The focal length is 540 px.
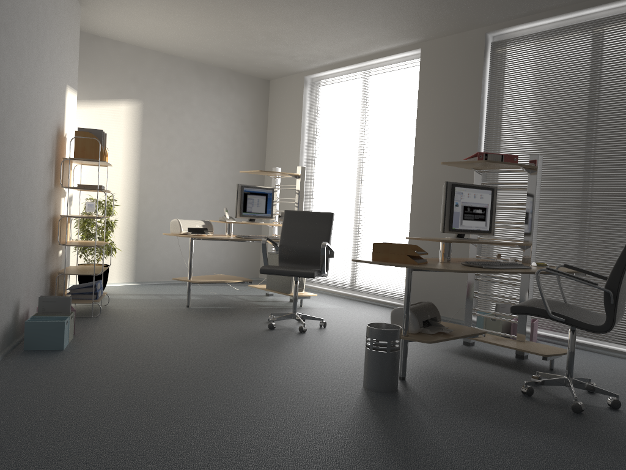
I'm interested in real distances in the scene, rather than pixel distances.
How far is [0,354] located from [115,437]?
1531 mm

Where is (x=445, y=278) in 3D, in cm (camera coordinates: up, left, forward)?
(-46, -139, 571)

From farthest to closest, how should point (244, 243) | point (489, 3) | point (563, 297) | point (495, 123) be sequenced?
1. point (244, 243)
2. point (495, 123)
3. point (489, 3)
4. point (563, 297)

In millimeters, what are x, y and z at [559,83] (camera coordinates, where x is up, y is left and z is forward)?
(1371, -2236, 4914)

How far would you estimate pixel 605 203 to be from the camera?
15.1 feet

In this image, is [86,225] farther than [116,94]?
No

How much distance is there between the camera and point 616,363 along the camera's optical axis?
4192 mm

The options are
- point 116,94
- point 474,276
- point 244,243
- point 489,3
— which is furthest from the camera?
point 244,243

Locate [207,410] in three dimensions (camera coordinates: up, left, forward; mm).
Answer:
(-875, 527, 2710)

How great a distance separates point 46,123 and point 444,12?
3.66 meters

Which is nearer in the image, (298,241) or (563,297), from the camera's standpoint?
(563,297)

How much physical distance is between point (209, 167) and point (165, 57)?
1532mm

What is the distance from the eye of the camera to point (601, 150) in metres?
4.63

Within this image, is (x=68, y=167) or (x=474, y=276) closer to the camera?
(x=474, y=276)

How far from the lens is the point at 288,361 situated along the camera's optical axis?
12.2ft

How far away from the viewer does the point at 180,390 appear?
299cm

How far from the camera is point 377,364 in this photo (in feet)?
10.4

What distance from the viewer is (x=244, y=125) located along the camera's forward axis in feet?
25.8

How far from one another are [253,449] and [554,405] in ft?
6.00

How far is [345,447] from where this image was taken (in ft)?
7.76

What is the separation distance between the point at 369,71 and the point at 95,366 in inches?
190

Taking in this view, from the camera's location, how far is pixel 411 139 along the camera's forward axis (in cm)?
619

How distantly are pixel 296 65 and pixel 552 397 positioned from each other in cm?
539
